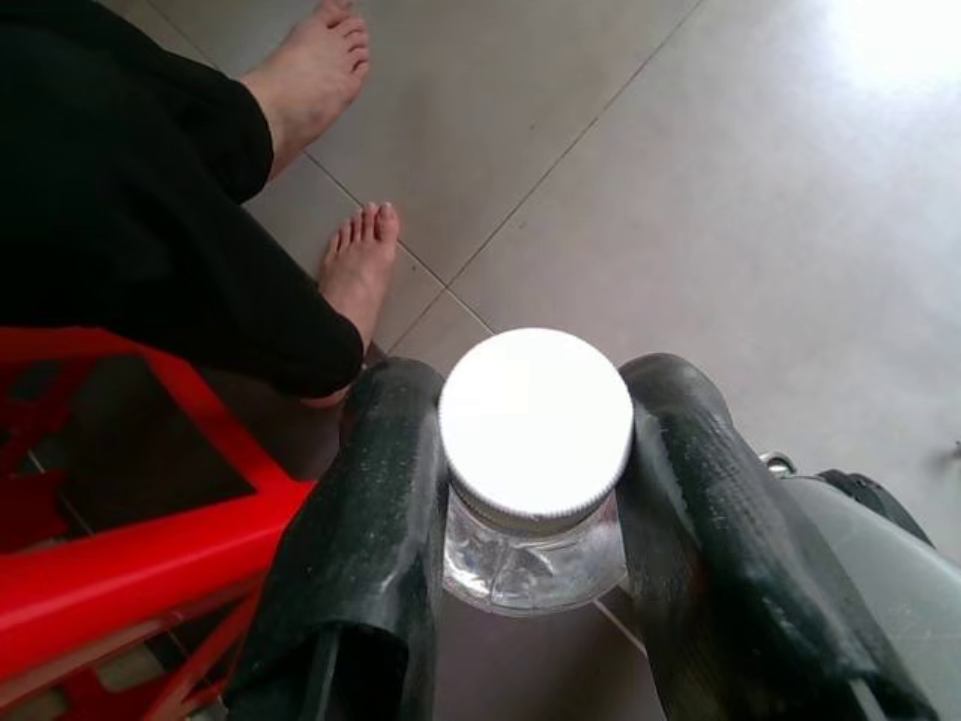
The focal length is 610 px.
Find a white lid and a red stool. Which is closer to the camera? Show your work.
White lid: at (535, 406), depth ≈ 8.4 cm
Red stool: at (84, 600), depth ≈ 35.2 cm
Depths: 8.4 < 35.2
Closer: white lid
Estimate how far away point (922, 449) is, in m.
0.56
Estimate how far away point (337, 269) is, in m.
0.65
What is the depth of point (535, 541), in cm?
8.9
